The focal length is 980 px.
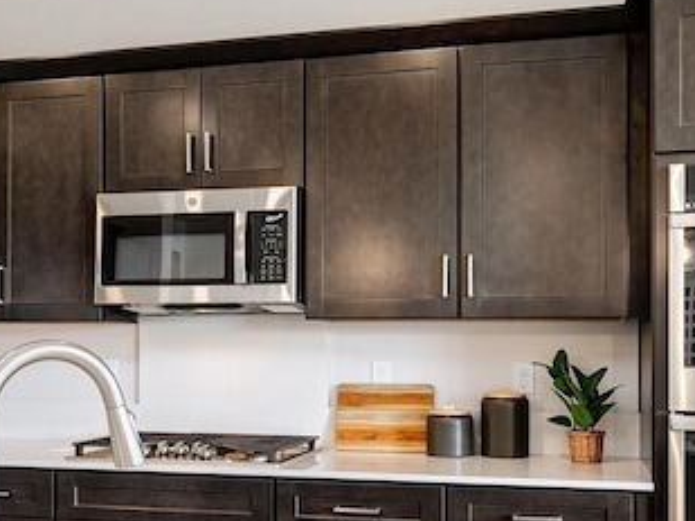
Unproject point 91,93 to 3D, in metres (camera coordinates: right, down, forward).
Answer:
(-0.93, -0.60, 3.57)

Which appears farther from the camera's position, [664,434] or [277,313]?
[277,313]

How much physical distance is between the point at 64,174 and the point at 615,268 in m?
1.97

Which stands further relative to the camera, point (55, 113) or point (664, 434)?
point (55, 113)

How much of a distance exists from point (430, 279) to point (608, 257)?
57 cm

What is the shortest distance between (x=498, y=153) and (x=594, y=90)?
0.35m

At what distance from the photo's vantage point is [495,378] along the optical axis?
3493mm

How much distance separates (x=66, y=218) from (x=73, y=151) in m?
0.25

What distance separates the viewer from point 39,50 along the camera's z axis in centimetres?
402

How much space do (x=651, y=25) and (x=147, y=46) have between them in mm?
1945

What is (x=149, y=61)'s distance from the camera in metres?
3.49

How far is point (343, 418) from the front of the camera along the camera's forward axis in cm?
355

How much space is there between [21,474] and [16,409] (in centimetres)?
76

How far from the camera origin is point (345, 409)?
3552mm

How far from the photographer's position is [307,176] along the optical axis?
3356mm

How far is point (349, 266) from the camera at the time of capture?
3.30m

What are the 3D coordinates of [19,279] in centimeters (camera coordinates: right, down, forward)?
(-122, 7, 360)

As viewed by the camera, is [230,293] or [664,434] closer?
[664,434]

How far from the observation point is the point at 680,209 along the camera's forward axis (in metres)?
2.77

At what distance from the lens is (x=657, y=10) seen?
2843 millimetres

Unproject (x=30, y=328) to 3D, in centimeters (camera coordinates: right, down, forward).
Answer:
(-130, 28, 396)
